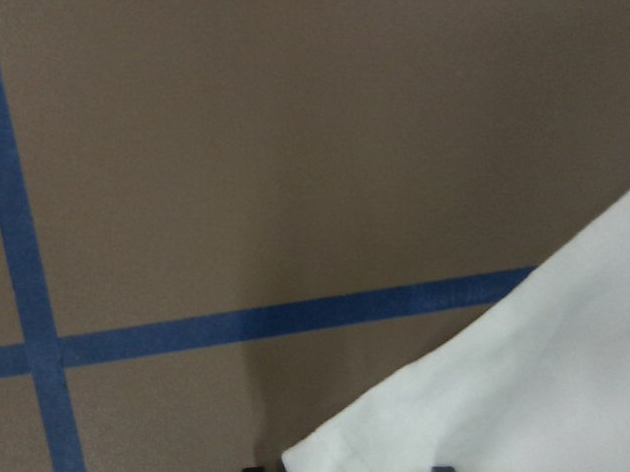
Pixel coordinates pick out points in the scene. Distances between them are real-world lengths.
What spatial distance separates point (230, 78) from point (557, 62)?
0.100 meters

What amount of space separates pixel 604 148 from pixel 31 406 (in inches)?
7.80

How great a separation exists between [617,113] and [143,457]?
186mm

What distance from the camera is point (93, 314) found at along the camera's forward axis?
14.4cm

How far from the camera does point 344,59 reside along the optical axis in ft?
0.459

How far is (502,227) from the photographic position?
147 mm

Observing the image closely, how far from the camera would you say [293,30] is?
138 mm

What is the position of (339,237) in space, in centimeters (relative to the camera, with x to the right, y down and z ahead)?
(0.8, 0.1, 14.5)

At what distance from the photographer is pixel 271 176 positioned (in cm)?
14.2

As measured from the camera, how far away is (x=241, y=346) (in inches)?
5.78

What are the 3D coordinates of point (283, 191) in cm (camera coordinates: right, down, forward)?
(-1.0, -1.4, 14.3)

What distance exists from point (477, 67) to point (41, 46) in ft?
0.425

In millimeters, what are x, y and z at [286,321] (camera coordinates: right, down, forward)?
(-9, 27, 147)

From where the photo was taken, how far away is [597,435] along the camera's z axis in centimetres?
15.4

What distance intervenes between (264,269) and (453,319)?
63 millimetres

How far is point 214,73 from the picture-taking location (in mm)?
138

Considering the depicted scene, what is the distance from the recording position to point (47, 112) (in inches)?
5.40

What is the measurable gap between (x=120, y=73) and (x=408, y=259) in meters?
0.104
